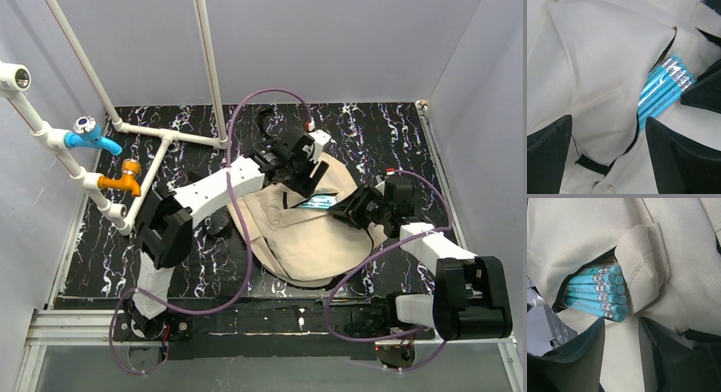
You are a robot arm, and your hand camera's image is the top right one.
Does the extended centerline of the gripper come within 2 cm of the zipper @ (637, 131)?
Answer:
no
The zipper @ (637, 131) — how far ahead of the fingertips along the approach axis in cm? Just the number.
Answer:
0.6
